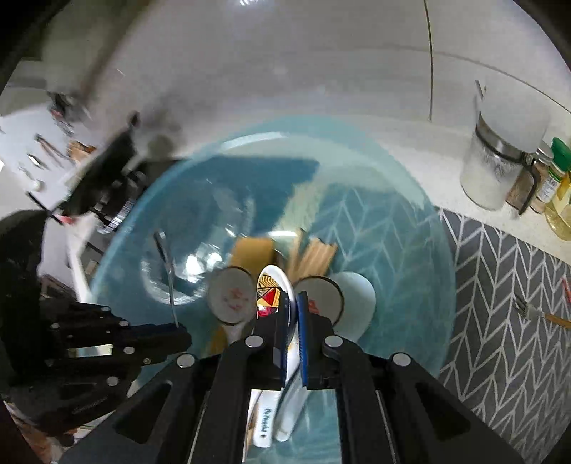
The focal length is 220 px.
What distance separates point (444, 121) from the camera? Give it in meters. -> 0.21 m.
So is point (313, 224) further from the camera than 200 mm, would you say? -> Yes.
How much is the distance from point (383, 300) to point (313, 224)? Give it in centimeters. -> 11 cm.
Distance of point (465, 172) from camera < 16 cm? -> No.
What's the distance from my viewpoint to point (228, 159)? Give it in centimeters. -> 20 cm.
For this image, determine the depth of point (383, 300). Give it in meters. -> 0.18 m.
